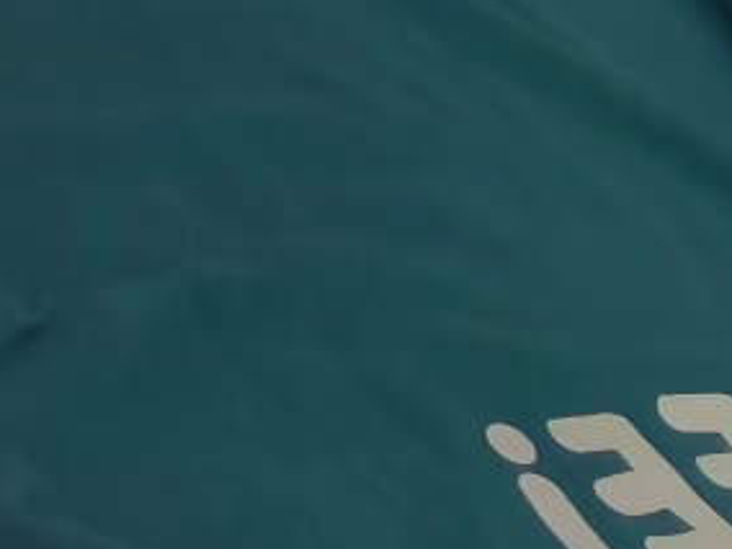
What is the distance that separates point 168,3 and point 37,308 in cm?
17.6

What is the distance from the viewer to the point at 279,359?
1.172 ft

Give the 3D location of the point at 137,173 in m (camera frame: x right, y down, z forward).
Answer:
(-0.057, -0.025, 0.398)

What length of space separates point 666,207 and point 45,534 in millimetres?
286

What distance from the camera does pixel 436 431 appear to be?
35.7 centimetres

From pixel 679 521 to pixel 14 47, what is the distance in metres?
0.214

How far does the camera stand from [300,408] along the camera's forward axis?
34.5 centimetres

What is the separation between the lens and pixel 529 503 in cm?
34.8

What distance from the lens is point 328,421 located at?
34.5cm

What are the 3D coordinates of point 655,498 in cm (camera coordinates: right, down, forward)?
(6.9, 5.4, 37.0)

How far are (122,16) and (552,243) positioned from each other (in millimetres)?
143

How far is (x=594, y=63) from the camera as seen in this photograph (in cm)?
59.3

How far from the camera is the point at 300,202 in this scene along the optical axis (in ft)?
1.378

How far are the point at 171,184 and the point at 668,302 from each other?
0.497ft

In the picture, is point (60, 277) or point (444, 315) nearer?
point (60, 277)

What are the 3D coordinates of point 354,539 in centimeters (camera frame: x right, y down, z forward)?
(-0.2, 5.4, 31.5)

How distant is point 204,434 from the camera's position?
1.067 ft

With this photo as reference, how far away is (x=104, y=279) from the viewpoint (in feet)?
1.169

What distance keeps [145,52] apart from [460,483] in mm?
176
